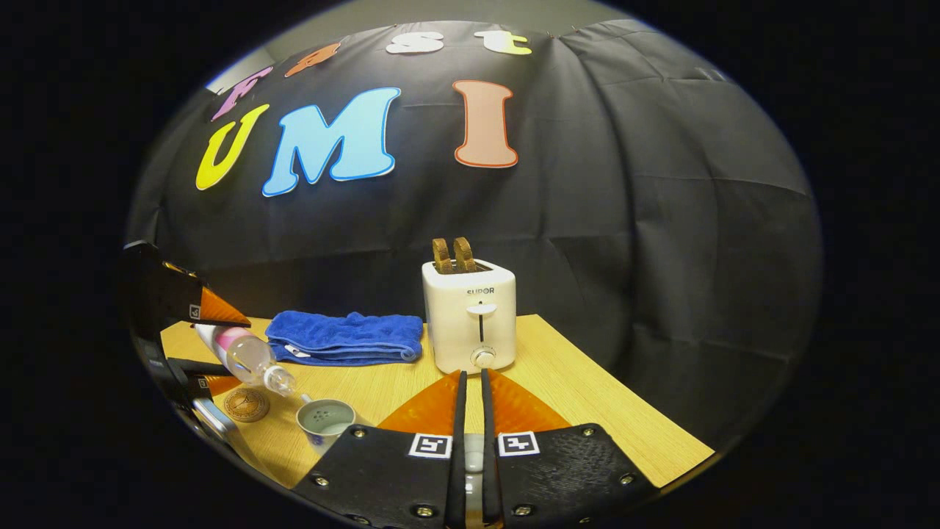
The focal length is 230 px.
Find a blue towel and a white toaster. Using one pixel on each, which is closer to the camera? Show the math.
Blue towel: pixel (311, 339), depth ≈ 36.4 cm
White toaster: pixel (471, 296), depth ≈ 29.6 cm
Depths: 29.6 < 36.4
Answer: white toaster
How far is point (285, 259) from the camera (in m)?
0.435
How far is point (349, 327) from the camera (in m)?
0.423
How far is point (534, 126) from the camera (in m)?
0.521
